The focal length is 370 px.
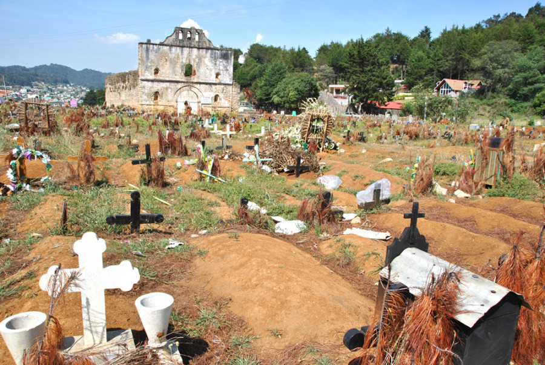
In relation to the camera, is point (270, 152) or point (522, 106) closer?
point (270, 152)

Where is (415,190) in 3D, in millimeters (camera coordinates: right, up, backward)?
(3406, -195, -8844)

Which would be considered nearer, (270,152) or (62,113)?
(270,152)

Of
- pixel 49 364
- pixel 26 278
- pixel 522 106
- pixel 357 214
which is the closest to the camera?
pixel 49 364

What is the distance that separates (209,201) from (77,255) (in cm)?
342

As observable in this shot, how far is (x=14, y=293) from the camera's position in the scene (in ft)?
11.0

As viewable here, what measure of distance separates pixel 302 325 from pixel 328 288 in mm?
755

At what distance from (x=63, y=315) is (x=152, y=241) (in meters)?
2.04

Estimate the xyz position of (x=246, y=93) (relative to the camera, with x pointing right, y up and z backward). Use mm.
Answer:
(-4409, 14949, -61969)

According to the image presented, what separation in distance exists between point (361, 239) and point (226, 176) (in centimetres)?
470

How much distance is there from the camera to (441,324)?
2121 millimetres

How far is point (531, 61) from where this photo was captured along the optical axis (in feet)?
148

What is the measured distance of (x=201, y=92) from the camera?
35656mm

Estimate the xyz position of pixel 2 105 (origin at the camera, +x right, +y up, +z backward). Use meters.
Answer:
(-16.58, 4.74, -22.75)

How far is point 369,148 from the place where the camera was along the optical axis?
17578 mm

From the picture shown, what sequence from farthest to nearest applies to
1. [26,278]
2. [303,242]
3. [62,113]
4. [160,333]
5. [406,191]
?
[62,113] → [406,191] → [303,242] → [26,278] → [160,333]

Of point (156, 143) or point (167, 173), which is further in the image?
point (156, 143)

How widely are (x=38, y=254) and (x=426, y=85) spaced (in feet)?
214

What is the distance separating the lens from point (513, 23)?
64.3m

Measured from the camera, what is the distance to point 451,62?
63.5 meters

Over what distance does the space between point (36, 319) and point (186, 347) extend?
3.82 feet

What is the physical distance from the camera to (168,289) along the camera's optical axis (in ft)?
12.6

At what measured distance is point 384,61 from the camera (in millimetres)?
52219
